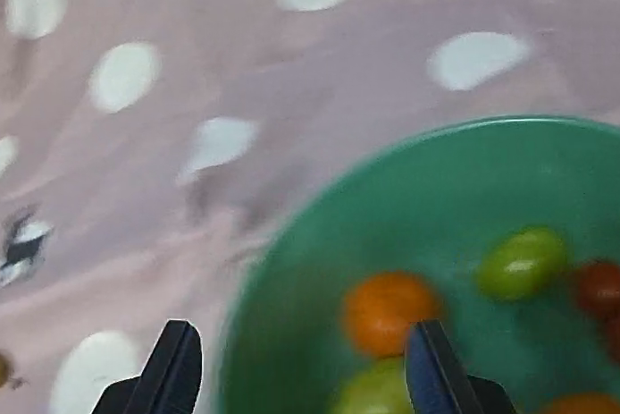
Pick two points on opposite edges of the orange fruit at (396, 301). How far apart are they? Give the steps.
Actual size ≈ 4.2 cm
Edge pixels: (354, 344), (421, 278)
Size in pixels = √((421 − 354)² + (344 − 278)²) = 94 px
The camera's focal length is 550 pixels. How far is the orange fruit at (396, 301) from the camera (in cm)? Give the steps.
Depth = focal length × actual size ÷ size in pixels = 550 × 4.2 ÷ 94 = 24.6 cm
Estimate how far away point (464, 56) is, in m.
0.374
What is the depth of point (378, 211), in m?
0.242
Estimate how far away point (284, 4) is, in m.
0.471
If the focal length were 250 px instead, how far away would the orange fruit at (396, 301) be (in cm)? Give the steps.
Depth = focal length × actual size ÷ size in pixels = 250 × 4.2 ÷ 94 = 11.2 cm
